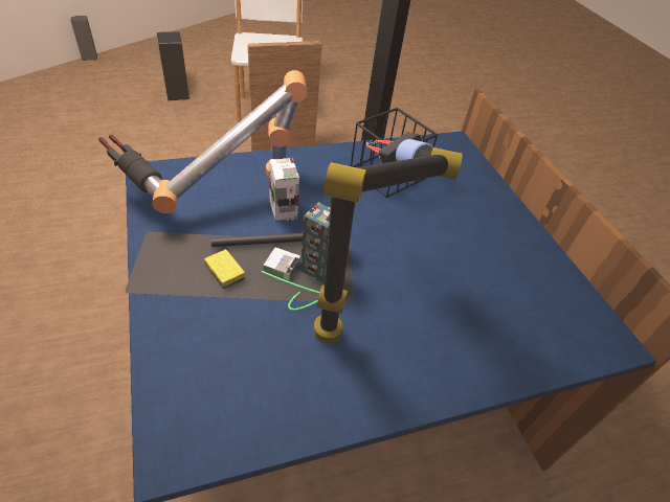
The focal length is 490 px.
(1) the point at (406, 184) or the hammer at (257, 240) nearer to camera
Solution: hammer at (257, 240)
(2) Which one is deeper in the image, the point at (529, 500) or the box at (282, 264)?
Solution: point at (529, 500)
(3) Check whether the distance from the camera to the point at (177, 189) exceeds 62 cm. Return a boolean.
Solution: True
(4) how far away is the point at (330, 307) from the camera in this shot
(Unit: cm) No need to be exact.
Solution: 113
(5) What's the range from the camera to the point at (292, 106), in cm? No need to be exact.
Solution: 148
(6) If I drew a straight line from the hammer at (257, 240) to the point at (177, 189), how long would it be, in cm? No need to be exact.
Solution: 27
